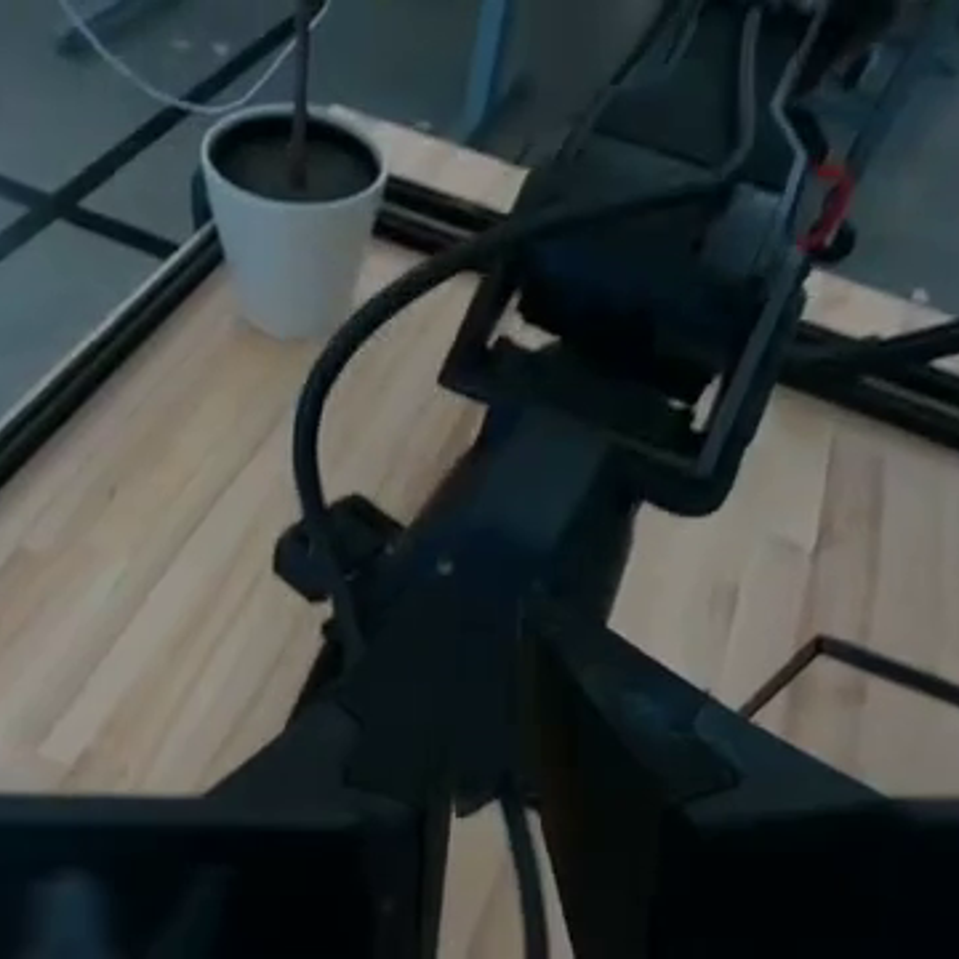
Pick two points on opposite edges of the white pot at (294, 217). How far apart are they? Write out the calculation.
Physical size ≈ 12.3 cm
Edge pixels: (222, 246), (381, 192)
Size in the image = √((381 - 222)² + (246 - 192)²) = 168 px
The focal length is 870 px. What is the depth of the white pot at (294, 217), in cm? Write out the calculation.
Depth = focal length · physical size / size in the image = 870 · 12.3 / 168 = 63.7 cm
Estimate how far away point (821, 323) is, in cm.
78.9
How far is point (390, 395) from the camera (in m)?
0.67
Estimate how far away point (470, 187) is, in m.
0.86
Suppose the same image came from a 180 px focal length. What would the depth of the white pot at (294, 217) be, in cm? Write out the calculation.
Depth = focal length · physical size / size in the image = 180 · 12.3 / 168 = 13.2 cm
